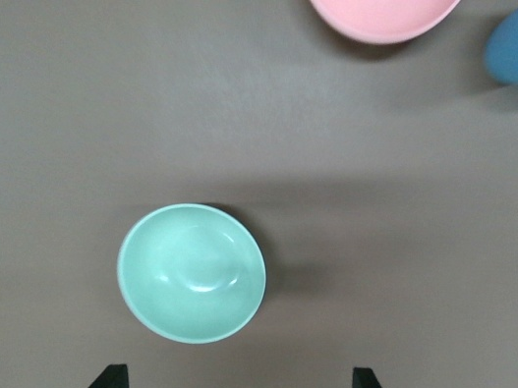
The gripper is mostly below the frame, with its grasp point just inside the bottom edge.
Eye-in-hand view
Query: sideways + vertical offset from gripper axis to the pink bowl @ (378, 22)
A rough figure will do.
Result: It needs 0.10 m right and 0.22 m up.
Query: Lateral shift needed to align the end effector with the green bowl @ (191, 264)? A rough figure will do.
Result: From here, 0.07 m left.
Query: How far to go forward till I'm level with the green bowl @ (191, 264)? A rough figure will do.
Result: Approximately 0.23 m.
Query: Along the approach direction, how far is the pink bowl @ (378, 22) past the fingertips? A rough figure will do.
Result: I'd say 0.18 m.
